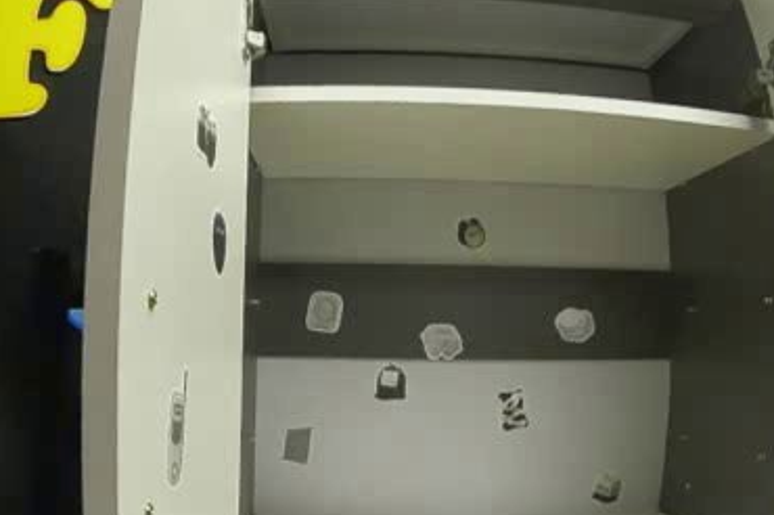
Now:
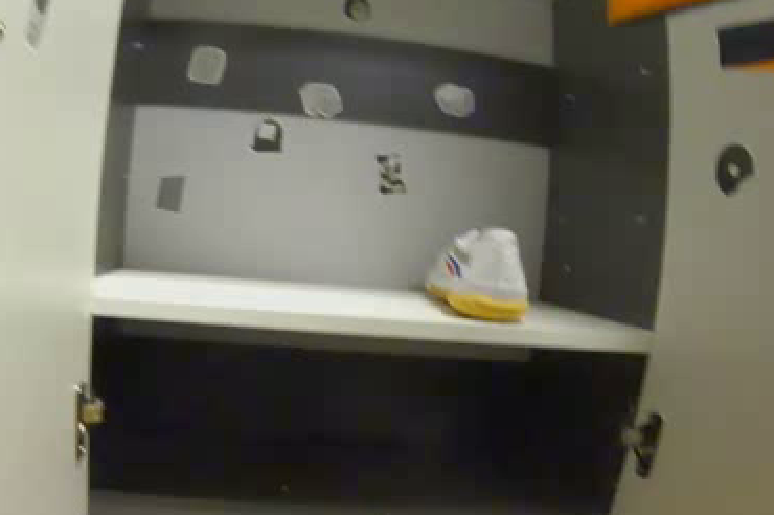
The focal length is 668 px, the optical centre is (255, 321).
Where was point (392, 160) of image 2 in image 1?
[514, 396]
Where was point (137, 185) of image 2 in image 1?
[264, 439]
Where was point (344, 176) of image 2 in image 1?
[467, 417]
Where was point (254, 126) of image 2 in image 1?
[376, 374]
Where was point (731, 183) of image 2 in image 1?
out of view
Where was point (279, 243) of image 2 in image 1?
[408, 479]
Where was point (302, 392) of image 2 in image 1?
out of view
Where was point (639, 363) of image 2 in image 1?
out of view
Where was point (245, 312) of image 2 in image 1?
out of view
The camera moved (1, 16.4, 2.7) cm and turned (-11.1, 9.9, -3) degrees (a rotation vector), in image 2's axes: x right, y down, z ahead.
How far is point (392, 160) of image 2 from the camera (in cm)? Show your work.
In image 1: (514, 396)
Lens distortion: too large to triangulate
Estimated depth ≈ 74.3 cm
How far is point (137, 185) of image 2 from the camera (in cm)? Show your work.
In image 1: (264, 439)
Lens distortion: too large to triangulate
Estimated depth ≈ 73.7 cm
